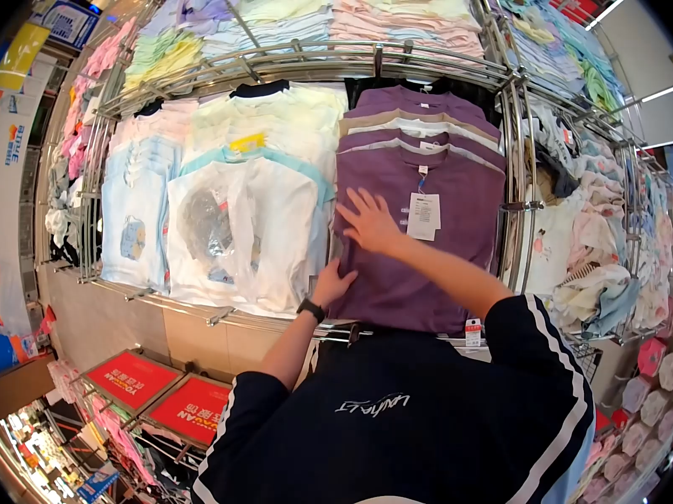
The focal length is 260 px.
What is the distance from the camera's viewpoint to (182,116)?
68.6 cm

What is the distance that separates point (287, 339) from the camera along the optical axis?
46.6 cm

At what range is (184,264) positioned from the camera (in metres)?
0.70

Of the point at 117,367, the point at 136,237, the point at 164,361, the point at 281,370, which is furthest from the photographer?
the point at 164,361

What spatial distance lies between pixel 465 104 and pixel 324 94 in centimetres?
40.6

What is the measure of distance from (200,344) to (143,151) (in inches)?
56.81

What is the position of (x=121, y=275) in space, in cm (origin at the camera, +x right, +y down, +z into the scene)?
(-88.6, 9.2, 78.7)

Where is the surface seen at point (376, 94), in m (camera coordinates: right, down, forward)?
(0.109, -0.436, 0.612)

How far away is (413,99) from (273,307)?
69.3 cm

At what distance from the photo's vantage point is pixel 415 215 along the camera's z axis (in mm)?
630

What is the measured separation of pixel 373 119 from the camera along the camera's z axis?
611mm

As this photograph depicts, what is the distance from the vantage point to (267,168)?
64.1 cm

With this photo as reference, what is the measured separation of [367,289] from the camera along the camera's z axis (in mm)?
665

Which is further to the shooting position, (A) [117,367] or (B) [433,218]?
(A) [117,367]

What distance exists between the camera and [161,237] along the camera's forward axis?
2.322 ft

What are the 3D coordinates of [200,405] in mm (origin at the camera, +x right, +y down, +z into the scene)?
(-842, 940, 1216)

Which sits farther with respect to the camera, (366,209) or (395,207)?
(395,207)

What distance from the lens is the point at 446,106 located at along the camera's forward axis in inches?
23.51

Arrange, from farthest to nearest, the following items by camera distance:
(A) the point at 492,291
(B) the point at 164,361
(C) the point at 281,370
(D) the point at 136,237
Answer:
(B) the point at 164,361 → (D) the point at 136,237 → (C) the point at 281,370 → (A) the point at 492,291

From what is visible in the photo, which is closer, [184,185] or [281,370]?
[281,370]

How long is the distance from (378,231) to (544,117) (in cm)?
62.1

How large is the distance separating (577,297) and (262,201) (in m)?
1.00

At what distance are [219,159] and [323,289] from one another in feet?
1.56
